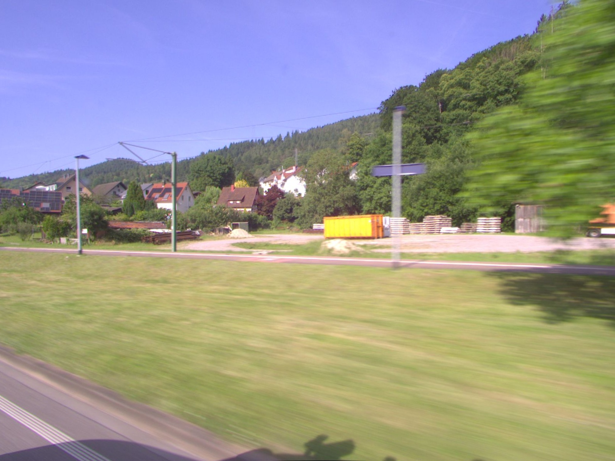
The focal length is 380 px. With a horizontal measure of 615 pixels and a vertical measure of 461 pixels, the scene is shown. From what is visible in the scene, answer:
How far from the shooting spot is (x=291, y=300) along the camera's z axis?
898 cm

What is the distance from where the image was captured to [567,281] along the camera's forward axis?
28.6 feet

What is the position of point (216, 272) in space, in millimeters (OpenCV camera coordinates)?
(-3126, 1407, 13072)

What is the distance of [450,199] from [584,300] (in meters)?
55.4

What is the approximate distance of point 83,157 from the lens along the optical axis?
60.5ft

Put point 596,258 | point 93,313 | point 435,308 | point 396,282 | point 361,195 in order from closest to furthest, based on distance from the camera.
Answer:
point 93,313, point 435,308, point 396,282, point 596,258, point 361,195

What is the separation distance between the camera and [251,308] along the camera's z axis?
7.87 meters

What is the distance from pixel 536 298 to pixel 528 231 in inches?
1664

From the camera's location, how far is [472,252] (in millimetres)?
26008

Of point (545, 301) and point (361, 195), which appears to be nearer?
point (545, 301)

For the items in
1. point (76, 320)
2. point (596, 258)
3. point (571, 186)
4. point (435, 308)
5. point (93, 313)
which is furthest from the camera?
point (596, 258)

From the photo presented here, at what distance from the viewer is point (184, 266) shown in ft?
46.1

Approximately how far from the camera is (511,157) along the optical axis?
5.34 metres

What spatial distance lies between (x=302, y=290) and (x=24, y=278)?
471 inches

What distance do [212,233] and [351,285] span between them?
50780 millimetres

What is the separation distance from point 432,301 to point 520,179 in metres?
4.17

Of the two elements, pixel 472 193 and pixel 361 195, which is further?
pixel 361 195

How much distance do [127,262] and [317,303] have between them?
10432mm

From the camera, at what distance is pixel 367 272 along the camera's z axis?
11.0 m

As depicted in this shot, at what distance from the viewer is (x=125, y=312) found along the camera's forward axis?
7.31 meters

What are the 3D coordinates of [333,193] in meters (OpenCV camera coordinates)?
(5.48, -7.37, 77.90)

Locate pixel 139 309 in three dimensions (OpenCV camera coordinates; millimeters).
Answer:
(-3341, 1525, 7613)
